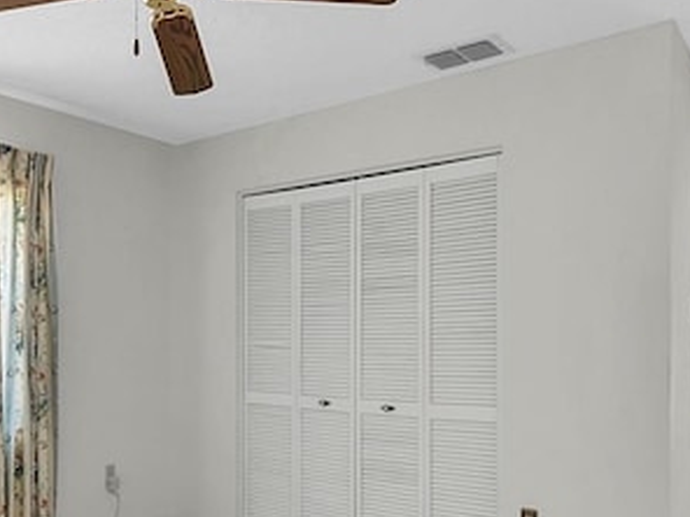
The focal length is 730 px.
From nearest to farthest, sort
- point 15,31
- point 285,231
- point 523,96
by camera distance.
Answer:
point 15,31
point 523,96
point 285,231

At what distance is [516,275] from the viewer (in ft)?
11.1

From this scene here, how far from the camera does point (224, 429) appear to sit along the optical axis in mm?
4290

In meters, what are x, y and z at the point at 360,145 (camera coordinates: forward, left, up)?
(3.90, -0.05, 0.56)

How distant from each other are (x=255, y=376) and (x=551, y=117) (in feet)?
6.82

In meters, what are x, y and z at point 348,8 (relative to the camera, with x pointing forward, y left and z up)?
(2.83, 0.01, 0.90)

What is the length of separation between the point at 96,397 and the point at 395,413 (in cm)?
168

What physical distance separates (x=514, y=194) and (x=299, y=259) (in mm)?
1243

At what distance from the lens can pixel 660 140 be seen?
3.13 m

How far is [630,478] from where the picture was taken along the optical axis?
9.97 ft

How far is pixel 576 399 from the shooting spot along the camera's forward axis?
318 centimetres

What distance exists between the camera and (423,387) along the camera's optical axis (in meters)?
3.62

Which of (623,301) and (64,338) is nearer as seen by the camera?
(623,301)

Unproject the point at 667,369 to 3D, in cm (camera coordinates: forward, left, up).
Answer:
(302, -123, -45)

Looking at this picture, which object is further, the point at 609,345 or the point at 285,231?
the point at 285,231

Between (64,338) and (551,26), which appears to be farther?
(64,338)

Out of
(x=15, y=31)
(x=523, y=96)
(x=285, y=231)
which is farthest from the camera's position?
(x=285, y=231)

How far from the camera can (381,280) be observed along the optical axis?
12.5 ft

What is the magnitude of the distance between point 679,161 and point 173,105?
2.38 meters

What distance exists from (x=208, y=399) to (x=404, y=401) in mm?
1338

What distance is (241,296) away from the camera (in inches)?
170

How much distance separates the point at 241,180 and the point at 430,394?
5.56 ft

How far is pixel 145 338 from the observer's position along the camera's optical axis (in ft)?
14.2
